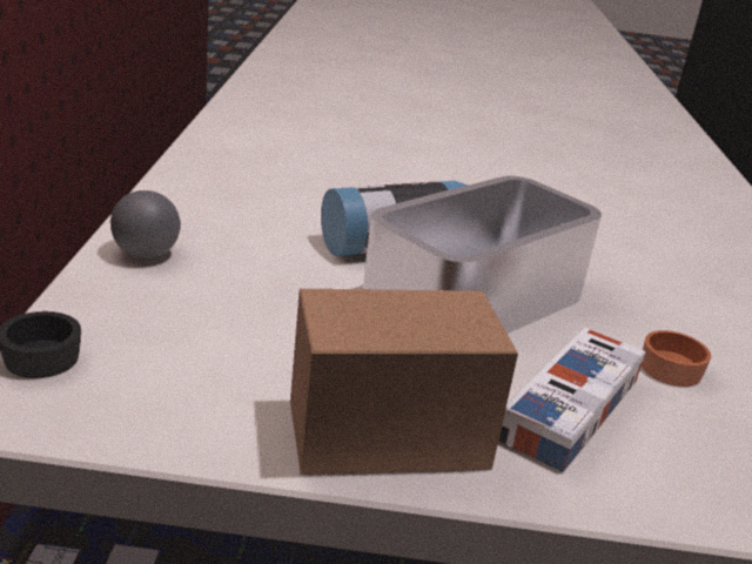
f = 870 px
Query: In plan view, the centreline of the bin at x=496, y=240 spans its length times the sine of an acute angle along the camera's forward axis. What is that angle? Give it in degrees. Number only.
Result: 43
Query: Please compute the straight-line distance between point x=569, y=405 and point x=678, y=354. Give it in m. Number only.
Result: 0.13
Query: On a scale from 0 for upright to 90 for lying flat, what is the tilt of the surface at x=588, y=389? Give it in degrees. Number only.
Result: 90
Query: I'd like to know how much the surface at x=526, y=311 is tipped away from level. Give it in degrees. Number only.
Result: 90
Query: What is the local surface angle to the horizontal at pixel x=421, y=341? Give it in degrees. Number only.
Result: 0
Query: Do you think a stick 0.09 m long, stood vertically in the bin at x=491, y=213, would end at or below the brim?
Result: no
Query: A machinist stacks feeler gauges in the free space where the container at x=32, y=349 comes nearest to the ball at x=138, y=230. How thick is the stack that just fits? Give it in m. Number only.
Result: 0.09
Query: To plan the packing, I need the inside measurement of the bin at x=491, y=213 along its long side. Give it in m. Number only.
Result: 0.13
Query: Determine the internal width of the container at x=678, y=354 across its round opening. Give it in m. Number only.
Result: 0.03
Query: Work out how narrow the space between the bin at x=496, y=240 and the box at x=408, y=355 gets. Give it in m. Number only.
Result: 0.04
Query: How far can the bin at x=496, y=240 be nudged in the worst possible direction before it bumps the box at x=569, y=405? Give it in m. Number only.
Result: 0.04
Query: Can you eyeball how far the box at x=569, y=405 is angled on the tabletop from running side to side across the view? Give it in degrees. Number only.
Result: 56
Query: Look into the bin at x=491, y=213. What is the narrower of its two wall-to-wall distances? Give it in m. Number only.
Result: 0.06
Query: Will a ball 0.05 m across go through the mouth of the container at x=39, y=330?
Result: no
